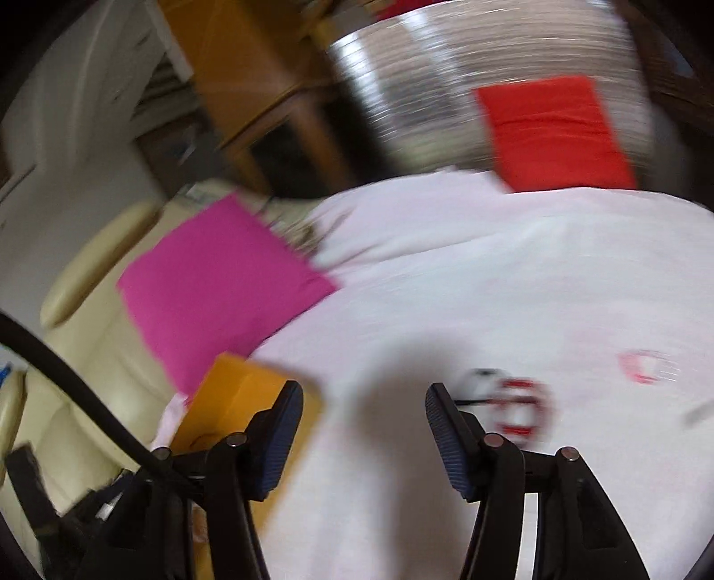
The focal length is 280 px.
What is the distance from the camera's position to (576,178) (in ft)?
1.417

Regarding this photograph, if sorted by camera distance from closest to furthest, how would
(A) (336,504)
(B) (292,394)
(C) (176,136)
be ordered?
1. (B) (292,394)
2. (A) (336,504)
3. (C) (176,136)

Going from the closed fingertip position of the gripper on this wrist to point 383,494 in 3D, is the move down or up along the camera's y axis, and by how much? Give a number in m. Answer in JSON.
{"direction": "down", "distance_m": 0.115}

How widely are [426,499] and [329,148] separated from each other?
34.11 inches

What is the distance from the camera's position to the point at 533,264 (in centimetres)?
30.9

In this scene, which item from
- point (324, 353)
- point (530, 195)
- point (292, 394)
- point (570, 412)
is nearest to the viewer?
point (292, 394)

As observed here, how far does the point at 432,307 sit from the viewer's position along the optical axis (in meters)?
0.340

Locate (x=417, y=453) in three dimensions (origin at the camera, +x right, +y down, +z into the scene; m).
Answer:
(0.049, 0.120, 0.214)

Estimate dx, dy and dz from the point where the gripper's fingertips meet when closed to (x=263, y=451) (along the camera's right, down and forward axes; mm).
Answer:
(-31, 6, -56)

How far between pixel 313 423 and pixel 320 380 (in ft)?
0.202

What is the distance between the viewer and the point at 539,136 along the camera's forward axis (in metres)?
0.467

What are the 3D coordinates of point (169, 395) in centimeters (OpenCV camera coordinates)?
(-40.6, 17.1, 46.1)

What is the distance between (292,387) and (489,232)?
1.385 feet

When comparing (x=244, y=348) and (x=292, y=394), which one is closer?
(x=292, y=394)

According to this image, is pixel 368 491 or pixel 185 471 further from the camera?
pixel 368 491

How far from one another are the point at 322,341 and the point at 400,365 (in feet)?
0.441

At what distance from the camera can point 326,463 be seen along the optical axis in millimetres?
240

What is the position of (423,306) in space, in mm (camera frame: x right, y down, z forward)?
(81, -11, 350)

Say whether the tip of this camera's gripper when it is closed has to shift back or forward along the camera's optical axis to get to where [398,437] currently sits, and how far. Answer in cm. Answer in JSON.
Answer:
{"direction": "forward", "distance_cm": 10.3}

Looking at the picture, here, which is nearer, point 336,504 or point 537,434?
point 537,434

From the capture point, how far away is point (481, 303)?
1.003 ft

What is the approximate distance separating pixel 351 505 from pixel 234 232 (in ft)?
1.660

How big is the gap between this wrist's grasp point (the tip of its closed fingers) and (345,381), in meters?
0.187

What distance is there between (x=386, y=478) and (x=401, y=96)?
0.976 metres

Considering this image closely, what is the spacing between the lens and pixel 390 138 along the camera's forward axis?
818 mm

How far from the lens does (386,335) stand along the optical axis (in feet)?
1.111

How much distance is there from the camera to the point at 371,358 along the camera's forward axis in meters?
0.322
